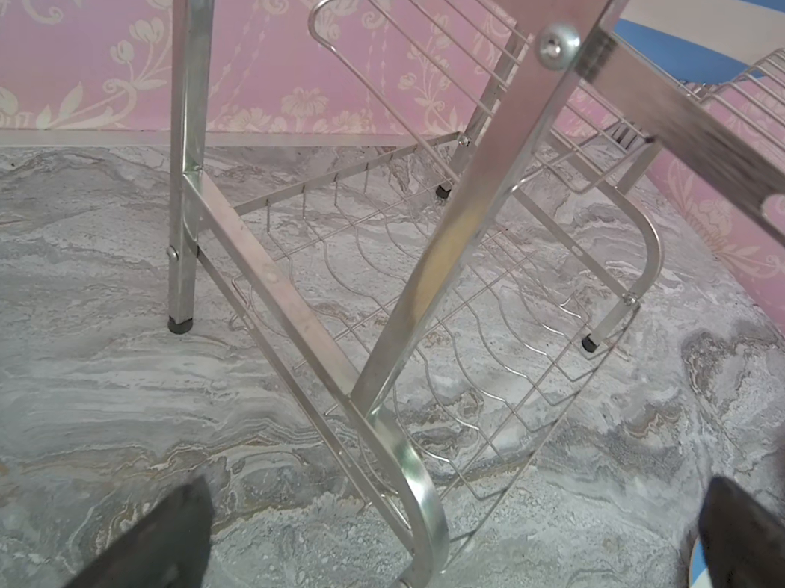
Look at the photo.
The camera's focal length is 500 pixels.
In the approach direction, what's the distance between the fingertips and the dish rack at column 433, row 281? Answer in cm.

About 8.0 cm along the axis.

